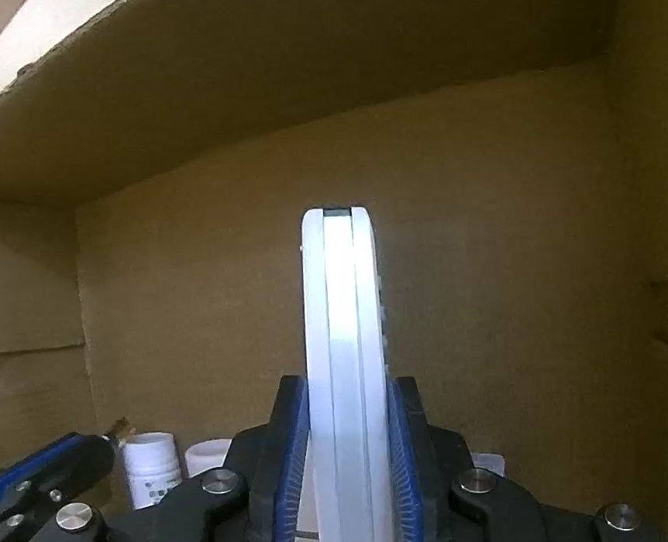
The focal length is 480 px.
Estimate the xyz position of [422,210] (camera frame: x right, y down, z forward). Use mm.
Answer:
(30, -21, 161)

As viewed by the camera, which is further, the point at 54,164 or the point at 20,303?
the point at 20,303

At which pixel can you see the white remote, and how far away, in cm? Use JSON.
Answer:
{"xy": [346, 393], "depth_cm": 11.3}

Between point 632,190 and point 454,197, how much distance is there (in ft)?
0.200

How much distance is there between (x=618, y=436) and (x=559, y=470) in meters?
0.023

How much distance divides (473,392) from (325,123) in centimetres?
11.2

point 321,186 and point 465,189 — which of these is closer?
point 465,189

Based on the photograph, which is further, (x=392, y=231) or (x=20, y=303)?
(x=20, y=303)

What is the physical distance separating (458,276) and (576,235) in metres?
0.042

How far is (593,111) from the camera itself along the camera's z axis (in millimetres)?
136

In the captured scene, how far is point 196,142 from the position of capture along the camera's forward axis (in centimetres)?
18.2

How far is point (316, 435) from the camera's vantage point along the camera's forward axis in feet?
0.370

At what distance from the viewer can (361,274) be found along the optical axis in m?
0.120

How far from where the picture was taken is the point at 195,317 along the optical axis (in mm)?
204

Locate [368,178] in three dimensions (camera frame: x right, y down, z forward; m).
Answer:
(0.012, -0.033, 0.170)

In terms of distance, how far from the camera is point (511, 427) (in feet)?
0.481

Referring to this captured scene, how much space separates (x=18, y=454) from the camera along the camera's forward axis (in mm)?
185

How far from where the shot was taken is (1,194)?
7.47 inches
